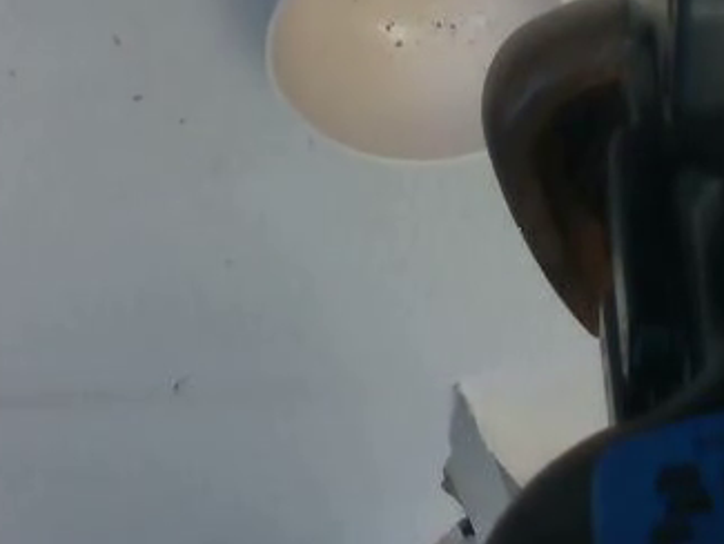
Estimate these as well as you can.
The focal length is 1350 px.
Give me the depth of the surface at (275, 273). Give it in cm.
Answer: That's 69.6 cm.
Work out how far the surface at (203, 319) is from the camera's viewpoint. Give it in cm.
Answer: It's about 72.4 cm away.
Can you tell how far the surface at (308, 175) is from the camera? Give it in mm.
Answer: Depth: 640 mm.
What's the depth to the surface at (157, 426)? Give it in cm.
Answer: 80.1 cm.
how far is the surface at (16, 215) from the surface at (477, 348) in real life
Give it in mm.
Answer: Roughly 251 mm in a straight line.
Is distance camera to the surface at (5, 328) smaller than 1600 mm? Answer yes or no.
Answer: yes
